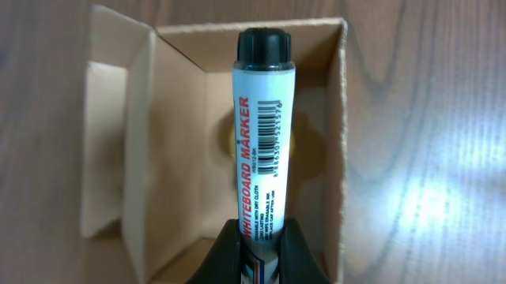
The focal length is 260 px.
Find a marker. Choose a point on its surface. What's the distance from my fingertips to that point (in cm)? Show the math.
Where the fingertips would meet: at (252, 233), depth ≈ 9.5 cm
Marker: at (264, 66), depth ≈ 5.9 cm
Forward = object depth − fingertip depth = 5.9 − 9.5 = -3.6 cm
Right of the fingertips ≈ 0.3 cm
Down from the fingertips ≈ -5.1 cm
Distance = √(forward² + right² + down²) = √((-3.6)² + 0.3² + (-5.1)²) = 6.2 cm
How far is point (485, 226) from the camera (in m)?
0.233
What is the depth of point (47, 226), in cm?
31.4
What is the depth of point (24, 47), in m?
0.331
